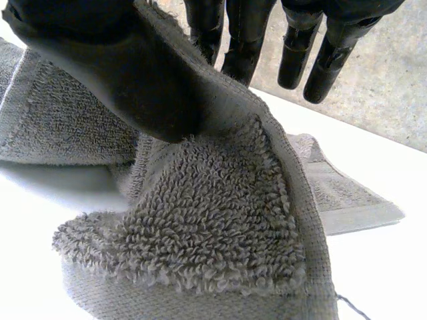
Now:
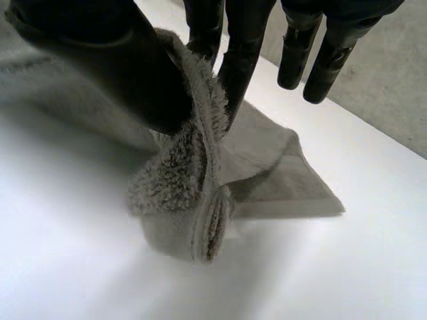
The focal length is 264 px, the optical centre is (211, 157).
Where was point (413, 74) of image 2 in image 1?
[395, 72]
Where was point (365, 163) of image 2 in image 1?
[378, 166]
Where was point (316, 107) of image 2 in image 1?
[308, 120]
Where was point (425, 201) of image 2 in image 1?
out of view
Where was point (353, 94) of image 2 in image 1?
[340, 102]
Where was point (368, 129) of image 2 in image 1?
[365, 134]
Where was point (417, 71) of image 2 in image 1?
[399, 69]
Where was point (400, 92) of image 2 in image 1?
[387, 92]
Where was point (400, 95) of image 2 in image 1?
[387, 95]
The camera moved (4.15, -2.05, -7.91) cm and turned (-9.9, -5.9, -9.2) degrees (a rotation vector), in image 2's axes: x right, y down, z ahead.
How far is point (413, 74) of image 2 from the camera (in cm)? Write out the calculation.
Match in image 1: (395, 72)
Lens distortion: small
Without the rotation = (395, 72) rotated by (9.9, 5.9, 9.2) degrees = (471, 47)
Parallax in x = 471 - 413 = 58 px
Pixels from centre = 471 - 211 = 260 px
Depth = (focal length × move right - pixels from centre × move ahead) / parallax = (264 × 4.15 - 260 × (-7.91)) / 58 = (1095.6 - (-2056.6)) / 58 = 3152.2 / 58 = 54.3 cm
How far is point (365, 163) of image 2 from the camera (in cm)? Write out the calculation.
Match in image 1: (378, 166)
Lens distortion: small
Without the rotation = (378, 166) rotated by (9.9, 5.9, 9.2) degrees = (419, 150)
Parallax in x = 419 - 365 = 54 px
Pixels from centre = 419 - 211 = 208 px
Depth = (focal length × move right - pixels from centre × move ahead) / parallax = (264 × 4.15 - 208 × (-7.91)) / 54 = (1095.6 - (-1645.28)) / 54 = 2740.88 / 54 = 50.8 cm
